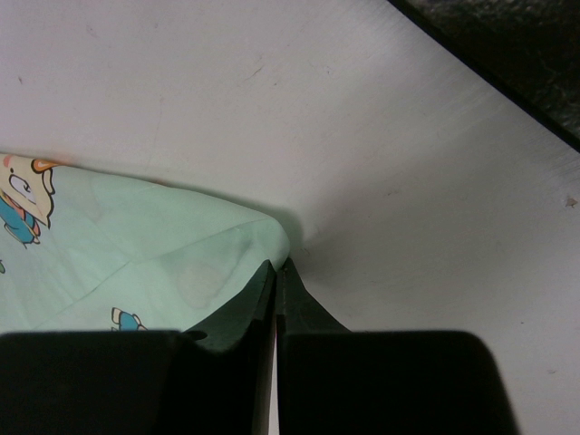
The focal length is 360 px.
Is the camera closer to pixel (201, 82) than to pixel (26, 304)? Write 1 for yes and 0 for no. 1
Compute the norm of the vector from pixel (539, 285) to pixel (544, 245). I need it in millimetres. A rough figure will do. Approx. 15 mm
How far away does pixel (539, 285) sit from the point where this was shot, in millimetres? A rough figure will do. Approx. 106 mm
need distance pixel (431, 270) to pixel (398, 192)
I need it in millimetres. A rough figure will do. Approx. 30 mm
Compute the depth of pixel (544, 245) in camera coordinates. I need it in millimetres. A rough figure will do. Approx. 100 mm
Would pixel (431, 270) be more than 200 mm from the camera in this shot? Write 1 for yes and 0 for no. 0
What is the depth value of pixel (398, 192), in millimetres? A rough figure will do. Approx. 111 mm
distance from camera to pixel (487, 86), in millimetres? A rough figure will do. Approx. 87 mm
